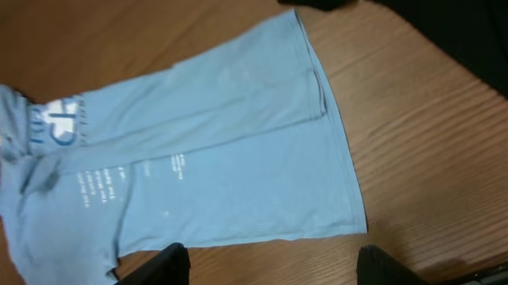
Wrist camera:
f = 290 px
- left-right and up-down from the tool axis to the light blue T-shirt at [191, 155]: 127 mm to the left; 119 mm down.
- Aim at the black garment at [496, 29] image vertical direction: Up.
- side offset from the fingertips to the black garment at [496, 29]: 258 mm to the right.
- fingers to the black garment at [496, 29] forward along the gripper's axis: 293 mm.
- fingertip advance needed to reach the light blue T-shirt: 335 mm.
